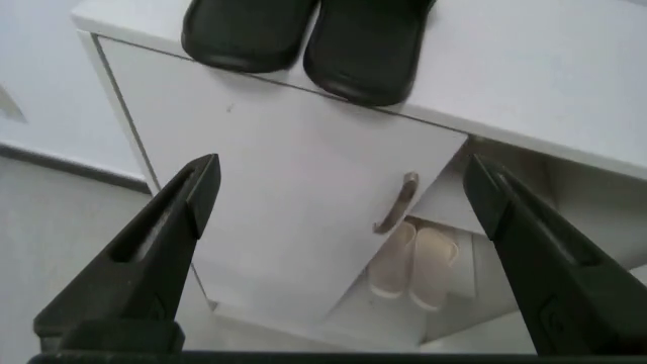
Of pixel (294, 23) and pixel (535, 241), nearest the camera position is pixel (535, 241).
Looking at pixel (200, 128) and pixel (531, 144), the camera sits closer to pixel (531, 144).
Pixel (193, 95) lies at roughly 10.3 inches from the camera.
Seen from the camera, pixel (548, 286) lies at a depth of 3.3 inches.
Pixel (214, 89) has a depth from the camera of 9.9 inches.
